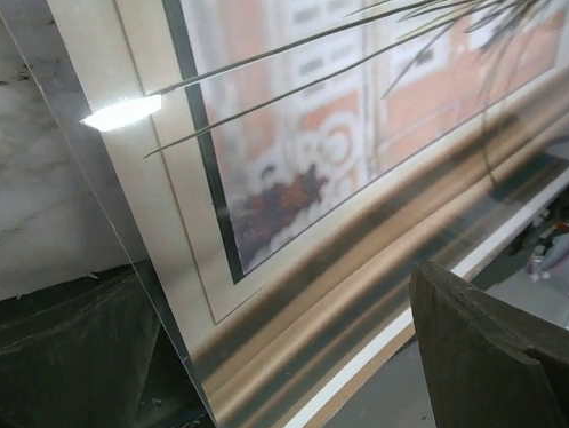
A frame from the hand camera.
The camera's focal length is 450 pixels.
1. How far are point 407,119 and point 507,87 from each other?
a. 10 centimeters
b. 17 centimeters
a.
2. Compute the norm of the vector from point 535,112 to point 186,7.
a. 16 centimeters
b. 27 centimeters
b.
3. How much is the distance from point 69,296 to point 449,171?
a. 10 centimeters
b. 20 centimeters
b.
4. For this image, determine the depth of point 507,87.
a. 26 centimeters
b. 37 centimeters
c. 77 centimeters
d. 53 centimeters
a.
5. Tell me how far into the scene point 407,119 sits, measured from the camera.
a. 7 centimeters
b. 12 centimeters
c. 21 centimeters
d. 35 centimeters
c.
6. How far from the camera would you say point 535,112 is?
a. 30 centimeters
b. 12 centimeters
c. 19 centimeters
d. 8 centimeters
a.
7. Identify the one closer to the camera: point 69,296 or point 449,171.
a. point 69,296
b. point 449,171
a.
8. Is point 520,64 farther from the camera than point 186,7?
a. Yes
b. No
a.
